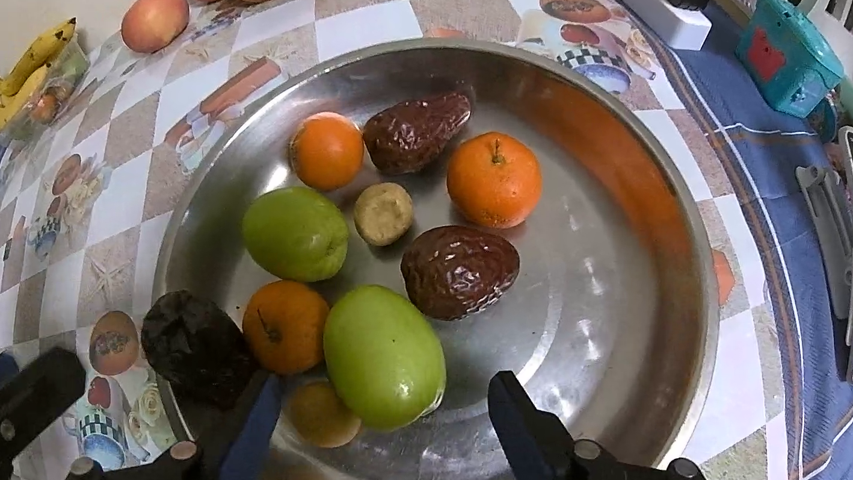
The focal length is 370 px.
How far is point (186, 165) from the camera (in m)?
0.206
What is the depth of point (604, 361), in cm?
13.1
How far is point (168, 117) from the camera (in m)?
0.222
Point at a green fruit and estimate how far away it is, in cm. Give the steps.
Location: (381, 350)
Edge pixels: (344, 295), (419, 416)
Span in pixels = sqrt((419 - 344)^2 + (416 - 295)^2) = 142 px
Actual span: about 4.7 cm
Distance = focal length * actual span / span in pixels = 370 * 4.7 / 142 = 12.2 cm
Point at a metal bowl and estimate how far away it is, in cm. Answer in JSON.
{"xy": [605, 325], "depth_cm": 13.5}
